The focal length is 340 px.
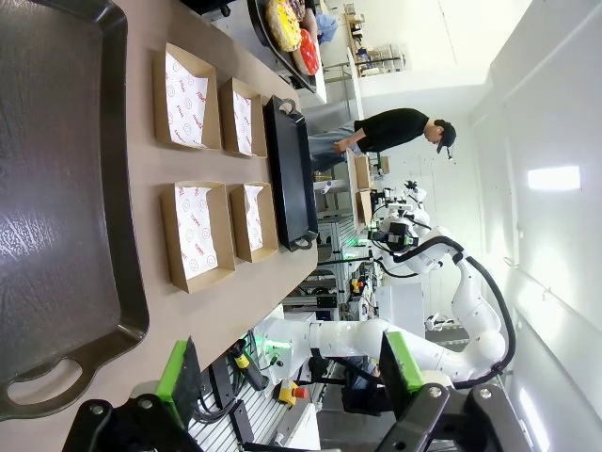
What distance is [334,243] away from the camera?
254.7 centimetres

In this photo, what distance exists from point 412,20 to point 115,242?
15.421 feet

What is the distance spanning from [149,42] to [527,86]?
3.51 m

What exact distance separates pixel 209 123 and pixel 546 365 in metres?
3.54

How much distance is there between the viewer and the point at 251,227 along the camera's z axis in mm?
669

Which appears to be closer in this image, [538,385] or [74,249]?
[74,249]

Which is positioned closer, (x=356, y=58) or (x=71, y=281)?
(x=71, y=281)

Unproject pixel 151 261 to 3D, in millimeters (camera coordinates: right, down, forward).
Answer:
(-184, 38, 394)

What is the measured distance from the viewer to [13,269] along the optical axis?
21.0 cm

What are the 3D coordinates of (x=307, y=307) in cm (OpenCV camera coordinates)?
(5.3, 58.1, 252.4)

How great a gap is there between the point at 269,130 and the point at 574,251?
8.972 ft

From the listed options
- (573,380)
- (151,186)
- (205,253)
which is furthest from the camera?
(573,380)

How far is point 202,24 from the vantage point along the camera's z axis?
0.53 m

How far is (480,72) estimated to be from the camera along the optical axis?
11.731 ft

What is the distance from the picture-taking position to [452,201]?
4.38m

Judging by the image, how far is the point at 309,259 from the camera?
103.3cm

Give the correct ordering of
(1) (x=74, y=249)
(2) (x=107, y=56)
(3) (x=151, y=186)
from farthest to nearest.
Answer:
(3) (x=151, y=186)
(2) (x=107, y=56)
(1) (x=74, y=249)

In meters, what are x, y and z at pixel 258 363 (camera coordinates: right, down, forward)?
(-0.119, 0.375, 0.910)

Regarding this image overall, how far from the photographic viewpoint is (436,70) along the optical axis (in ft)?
12.41

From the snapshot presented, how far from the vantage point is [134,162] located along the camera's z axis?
0.37m

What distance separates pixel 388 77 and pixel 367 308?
2.97 m

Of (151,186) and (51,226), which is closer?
(51,226)

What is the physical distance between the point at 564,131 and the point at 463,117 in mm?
2291
